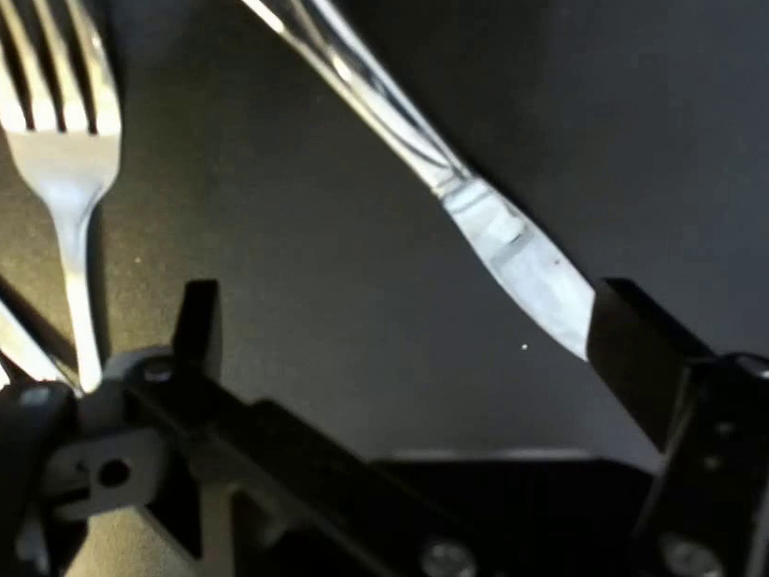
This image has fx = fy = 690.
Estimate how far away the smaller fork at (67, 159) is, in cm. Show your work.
Actual span ≈ 2.4 cm
Edges: (22, 174), (120, 143)
Span in pixels = √((120 − 22)² + (174 − 143)²) = 103 px
Depth = focal length × actual span / span in pixels = 690 × 2.4 / 103 = 16.1 cm
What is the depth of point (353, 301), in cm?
19.2
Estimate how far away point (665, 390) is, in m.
0.13
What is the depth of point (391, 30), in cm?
14.0
